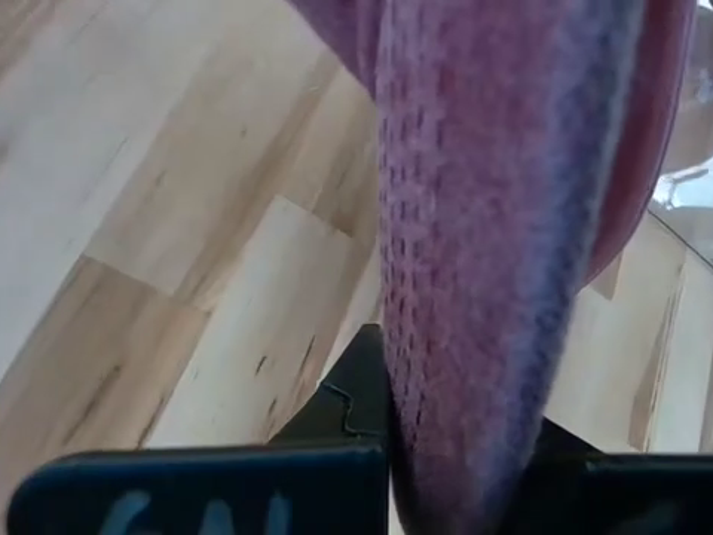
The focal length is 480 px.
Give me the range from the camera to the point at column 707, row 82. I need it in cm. It's about 30.8 cm away.
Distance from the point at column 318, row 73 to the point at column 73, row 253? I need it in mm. Around 111 mm.
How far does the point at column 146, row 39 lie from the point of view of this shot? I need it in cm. Maybe 16.6 cm.
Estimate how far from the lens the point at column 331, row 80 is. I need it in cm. I'd estimate 19.5 cm.
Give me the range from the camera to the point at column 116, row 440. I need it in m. Around 0.146 m.
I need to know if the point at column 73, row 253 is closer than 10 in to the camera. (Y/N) Y.
